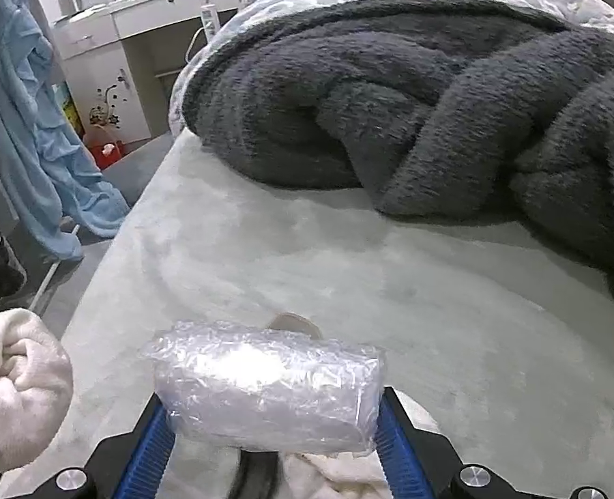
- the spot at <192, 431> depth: 9.9 cm.
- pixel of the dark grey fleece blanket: <513, 100>
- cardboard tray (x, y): Cardboard tray not found.
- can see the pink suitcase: 0.
